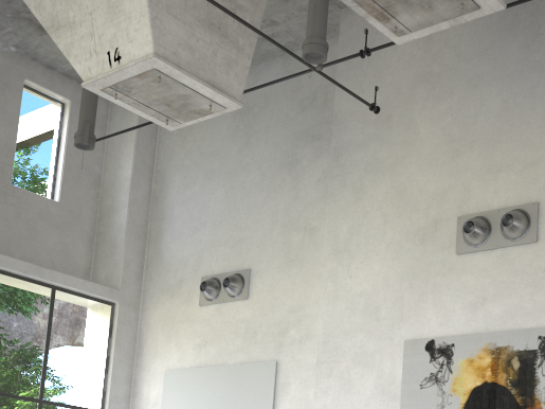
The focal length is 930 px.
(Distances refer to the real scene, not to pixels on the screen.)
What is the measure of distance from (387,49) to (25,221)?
6228 mm

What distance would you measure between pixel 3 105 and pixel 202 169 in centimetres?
314

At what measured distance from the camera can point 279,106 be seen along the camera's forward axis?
47.2 feet

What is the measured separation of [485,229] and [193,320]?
213 inches

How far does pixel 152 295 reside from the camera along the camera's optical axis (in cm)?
1511

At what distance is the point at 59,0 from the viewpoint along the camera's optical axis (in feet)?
33.4

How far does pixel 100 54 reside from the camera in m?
9.77

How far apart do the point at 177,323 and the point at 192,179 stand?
2350 millimetres

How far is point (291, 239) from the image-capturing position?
13363 millimetres

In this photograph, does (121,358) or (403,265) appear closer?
(403,265)

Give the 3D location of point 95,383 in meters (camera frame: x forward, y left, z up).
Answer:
(35.05, 6.72, -6.70)

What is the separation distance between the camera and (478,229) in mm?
10524

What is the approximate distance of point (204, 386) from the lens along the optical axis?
44.7 ft

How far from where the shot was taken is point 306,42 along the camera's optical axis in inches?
335

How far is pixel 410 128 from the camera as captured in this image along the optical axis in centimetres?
1192

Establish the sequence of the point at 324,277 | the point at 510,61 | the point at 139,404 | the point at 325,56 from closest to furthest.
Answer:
1. the point at 325,56
2. the point at 510,61
3. the point at 324,277
4. the point at 139,404

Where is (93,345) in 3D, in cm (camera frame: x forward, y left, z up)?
(3555, 683, -536)

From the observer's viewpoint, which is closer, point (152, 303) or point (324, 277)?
point (324, 277)

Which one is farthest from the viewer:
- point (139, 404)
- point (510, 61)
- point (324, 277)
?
point (139, 404)

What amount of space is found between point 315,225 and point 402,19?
507 cm

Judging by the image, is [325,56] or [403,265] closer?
[325,56]

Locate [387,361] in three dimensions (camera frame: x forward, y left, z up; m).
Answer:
(10.99, -1.38, -1.86)

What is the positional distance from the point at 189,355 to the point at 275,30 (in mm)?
4882
